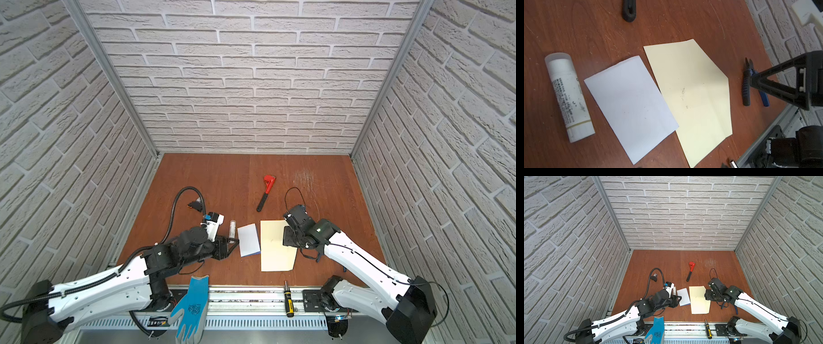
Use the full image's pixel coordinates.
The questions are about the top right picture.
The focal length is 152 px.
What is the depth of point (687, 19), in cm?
37.0
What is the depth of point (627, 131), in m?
0.219
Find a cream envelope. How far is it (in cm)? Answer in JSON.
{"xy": [690, 96], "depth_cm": 30.7}
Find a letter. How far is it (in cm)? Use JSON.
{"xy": [631, 105], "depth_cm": 23.1}
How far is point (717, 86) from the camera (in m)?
0.364
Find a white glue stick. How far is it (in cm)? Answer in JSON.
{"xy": [569, 96], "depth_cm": 17.2}
